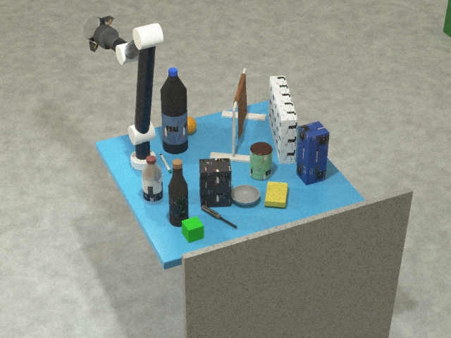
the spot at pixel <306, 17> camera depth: 523 centimeters.
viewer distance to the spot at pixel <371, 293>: 285 centimeters.
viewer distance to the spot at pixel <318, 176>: 297 centimeters.
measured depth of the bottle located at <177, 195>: 272 centimeters.
